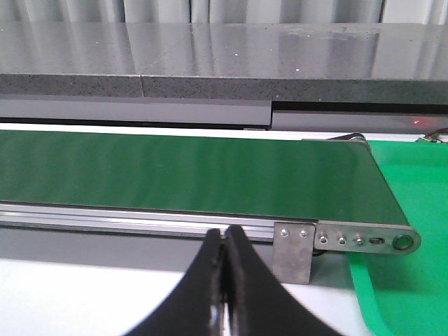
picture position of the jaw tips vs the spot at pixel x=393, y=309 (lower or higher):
higher
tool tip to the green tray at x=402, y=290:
25.8 cm
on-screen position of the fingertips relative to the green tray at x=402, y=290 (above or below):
above
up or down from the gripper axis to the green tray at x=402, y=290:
down
